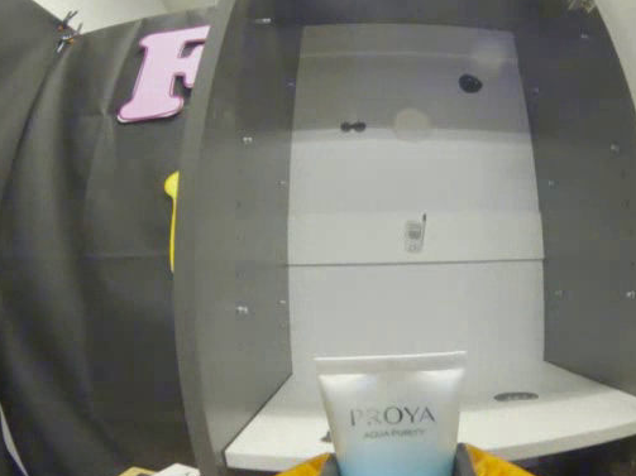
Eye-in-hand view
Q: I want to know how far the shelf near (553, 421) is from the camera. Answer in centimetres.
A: around 27.2 cm
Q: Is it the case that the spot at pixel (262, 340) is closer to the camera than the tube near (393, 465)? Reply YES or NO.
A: NO
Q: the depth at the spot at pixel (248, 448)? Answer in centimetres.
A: around 28.2 cm
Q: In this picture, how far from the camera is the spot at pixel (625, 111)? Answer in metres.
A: around 0.301 m
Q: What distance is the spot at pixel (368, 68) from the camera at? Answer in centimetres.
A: around 63.7 cm
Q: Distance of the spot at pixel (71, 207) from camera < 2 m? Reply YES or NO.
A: YES
